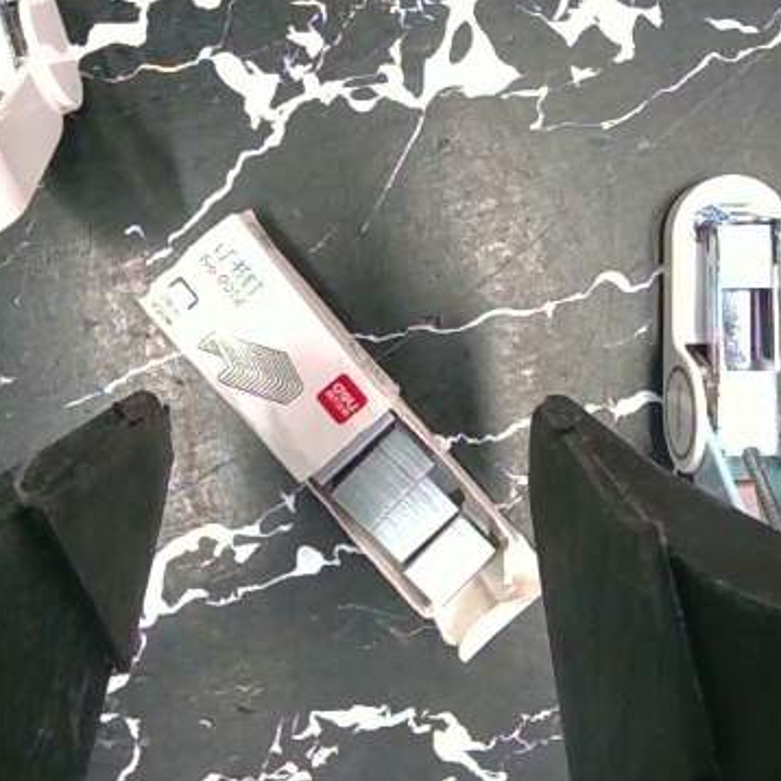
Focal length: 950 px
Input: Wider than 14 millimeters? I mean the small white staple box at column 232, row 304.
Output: Yes
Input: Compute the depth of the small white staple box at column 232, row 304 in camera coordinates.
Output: 20.2 centimeters
